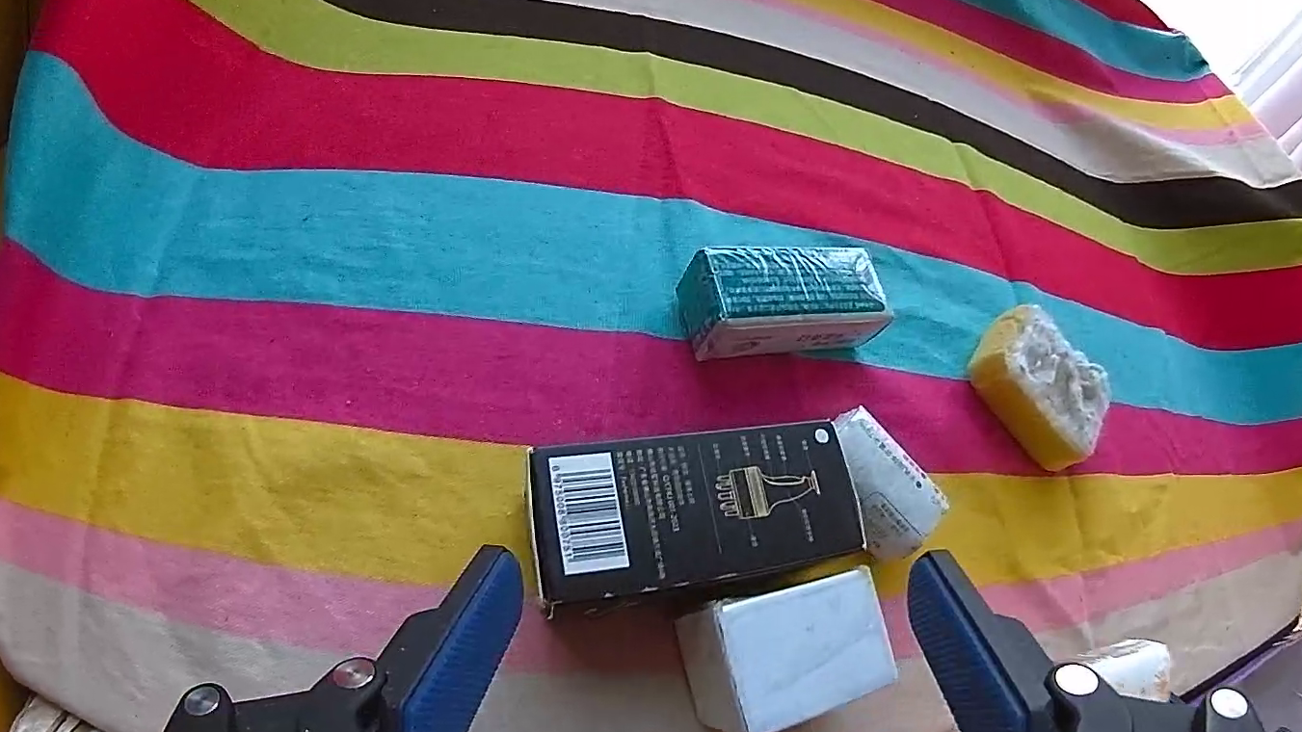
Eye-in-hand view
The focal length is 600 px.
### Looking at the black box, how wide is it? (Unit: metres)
0.037

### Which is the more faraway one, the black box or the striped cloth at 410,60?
striped cloth

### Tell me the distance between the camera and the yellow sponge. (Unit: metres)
0.211

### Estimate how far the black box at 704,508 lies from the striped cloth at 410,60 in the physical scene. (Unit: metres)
0.247

